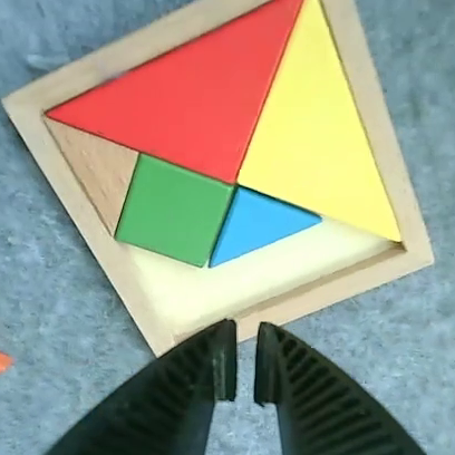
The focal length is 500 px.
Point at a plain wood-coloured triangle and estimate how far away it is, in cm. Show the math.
Location: (96, 168)
Opposite edges: (77, 179), (128, 148)
Span in the image = sqrt((128 - 77)^2 + (179 - 148)^2) = 60 px
True span ≈ 2.1 cm
Depth = focal length * true span / span in the image = 500 * 2.1 / 60 = 17.5 cm
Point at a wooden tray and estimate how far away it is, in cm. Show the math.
Location: (368, 119)
Opposite edges: (76, 226), (384, 102)
Span in the image = sqrt((384 - 76)^2 + (226 - 102)^2) = 332 px
True span ≈ 11.5 cm
Depth = focal length * true span / span in the image = 500 * 11.5 / 332 = 17.3 cm
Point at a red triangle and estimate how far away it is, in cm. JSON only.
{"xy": [192, 97], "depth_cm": 16.1}
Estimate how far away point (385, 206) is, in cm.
17.7
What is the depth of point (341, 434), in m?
0.09
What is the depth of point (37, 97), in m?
0.16
